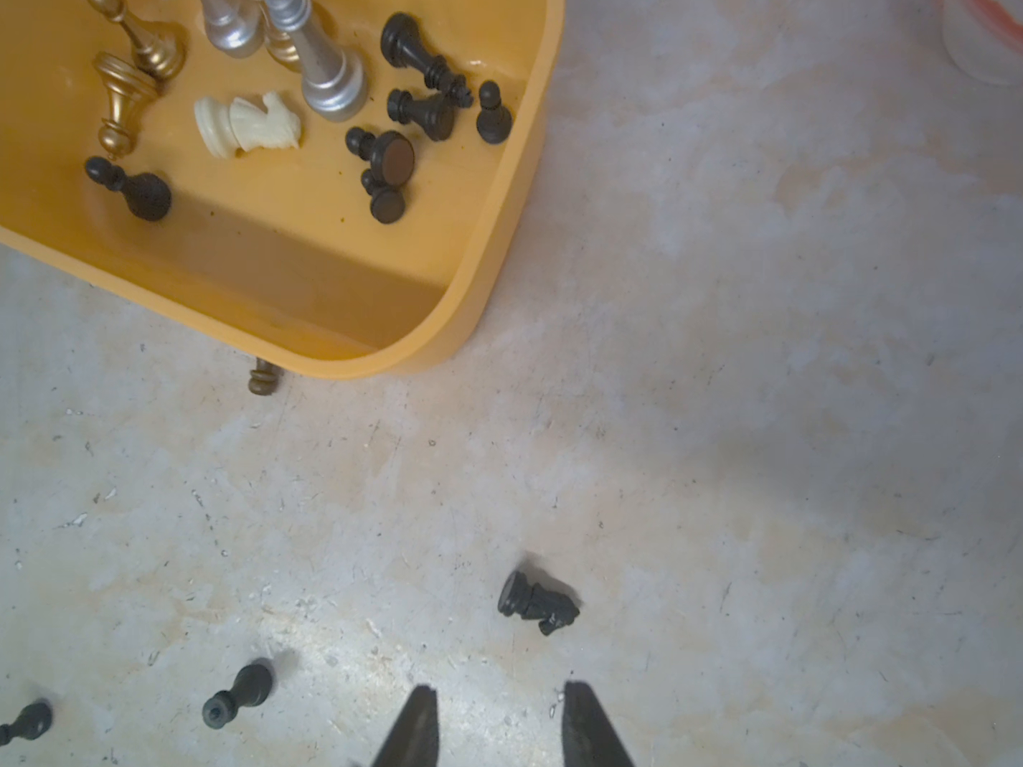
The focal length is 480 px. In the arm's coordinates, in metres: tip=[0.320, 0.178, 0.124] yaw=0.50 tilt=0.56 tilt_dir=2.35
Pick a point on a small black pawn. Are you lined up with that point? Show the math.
Small black pawn: pixel (145, 190)
Where the gripper would land: (551, 562)
Error right in the image ≈ -0.194 m
Error up in the image ≈ 0.158 m
Image right, in the arm's axes = (cos(yaw), sin(yaw)) = (cos(0.50), sin(0.50)) = (0.878, 0.479)
Image up, in the arm's axes = (-sin(yaw), cos(yaw)) = (-0.479, 0.878)
Move = error right × image right + error up × image up = -0.194 × (0.878, 0.479) + 0.158 × (-0.479, 0.878) = (-0.246, 0.046) m
Target = tip + move = (0.320, 0.178) + (-0.246, 0.046) = (0.074, 0.224) m
Length of the move = √((-0.246)² + 0.046²) = 0.250 m
Lined up (within 0.02 m)? 0.250 ≥ 0.02, so no
